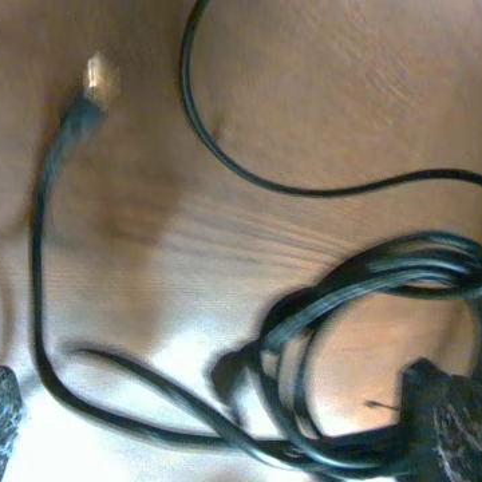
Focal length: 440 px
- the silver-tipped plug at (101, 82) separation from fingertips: 0.173 metres
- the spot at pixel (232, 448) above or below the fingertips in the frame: below
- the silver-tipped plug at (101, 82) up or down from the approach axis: up
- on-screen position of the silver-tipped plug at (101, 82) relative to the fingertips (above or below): above
